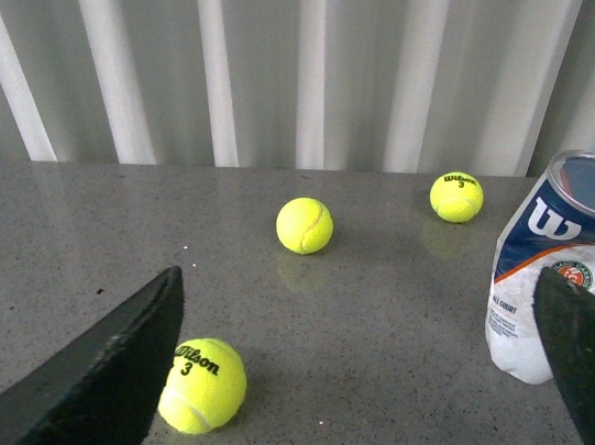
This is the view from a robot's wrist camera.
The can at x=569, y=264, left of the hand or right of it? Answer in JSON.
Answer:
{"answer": "right"}
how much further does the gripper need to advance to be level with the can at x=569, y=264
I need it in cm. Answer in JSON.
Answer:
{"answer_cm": 17.4}
